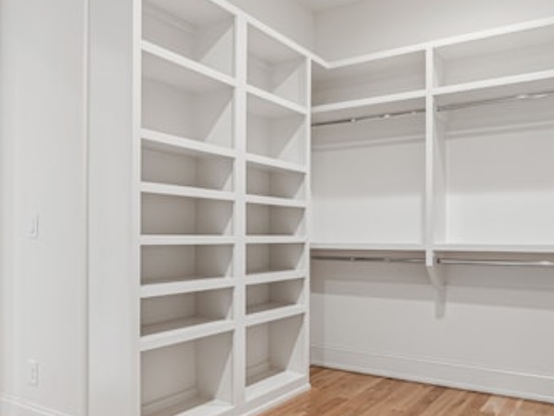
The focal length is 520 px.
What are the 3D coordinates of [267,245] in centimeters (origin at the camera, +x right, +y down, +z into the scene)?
(-6, 27, 364)

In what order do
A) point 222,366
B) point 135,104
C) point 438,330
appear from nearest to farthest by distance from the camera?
point 135,104 → point 222,366 → point 438,330

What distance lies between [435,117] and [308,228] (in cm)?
108

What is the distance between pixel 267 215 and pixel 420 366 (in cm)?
148

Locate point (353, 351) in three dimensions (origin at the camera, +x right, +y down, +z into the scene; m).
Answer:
(0.57, 1.06, 3.73)

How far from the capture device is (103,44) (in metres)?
2.39

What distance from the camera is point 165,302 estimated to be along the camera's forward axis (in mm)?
2846

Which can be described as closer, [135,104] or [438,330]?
[135,104]

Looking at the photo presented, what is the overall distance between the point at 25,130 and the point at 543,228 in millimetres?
2955

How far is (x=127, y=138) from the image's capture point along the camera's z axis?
7.45 feet

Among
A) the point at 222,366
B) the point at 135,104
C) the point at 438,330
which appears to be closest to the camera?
the point at 135,104

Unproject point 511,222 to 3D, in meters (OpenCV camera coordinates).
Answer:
(1.49, 0.09, 3.18)

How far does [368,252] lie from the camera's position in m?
3.74

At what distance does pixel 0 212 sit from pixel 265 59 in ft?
6.06

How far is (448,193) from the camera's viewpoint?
135 inches

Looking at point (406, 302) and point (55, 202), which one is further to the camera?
point (406, 302)

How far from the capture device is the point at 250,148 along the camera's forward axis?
348 cm

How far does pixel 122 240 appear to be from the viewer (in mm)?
2261

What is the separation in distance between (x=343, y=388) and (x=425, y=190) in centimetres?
140

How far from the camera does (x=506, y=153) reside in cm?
321

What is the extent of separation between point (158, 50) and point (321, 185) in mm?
1882

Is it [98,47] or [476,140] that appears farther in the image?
[476,140]

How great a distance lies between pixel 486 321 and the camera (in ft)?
10.6
